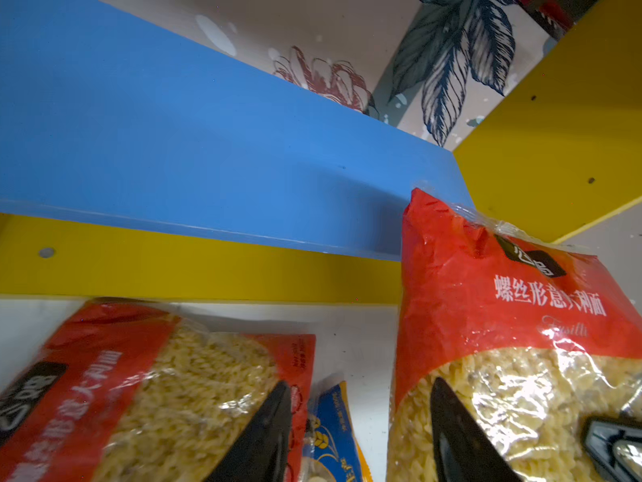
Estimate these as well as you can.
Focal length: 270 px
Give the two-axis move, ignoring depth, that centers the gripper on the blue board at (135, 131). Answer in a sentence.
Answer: Correction is 16.1 cm left and 6.3 cm up.
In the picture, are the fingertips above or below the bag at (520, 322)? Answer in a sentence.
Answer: The fingertips appear below the bag at (520, 322) in the picture.
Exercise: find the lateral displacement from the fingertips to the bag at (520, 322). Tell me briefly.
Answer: Something like 8.5 cm right.
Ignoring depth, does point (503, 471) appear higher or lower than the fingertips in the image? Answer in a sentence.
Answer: In the image, point (503, 471) appears lower than the fingertips.
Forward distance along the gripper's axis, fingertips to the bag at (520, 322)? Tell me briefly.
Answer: 4.6 cm along the approach axis.
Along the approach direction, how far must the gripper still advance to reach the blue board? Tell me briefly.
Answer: About 14.2 cm, forward only.
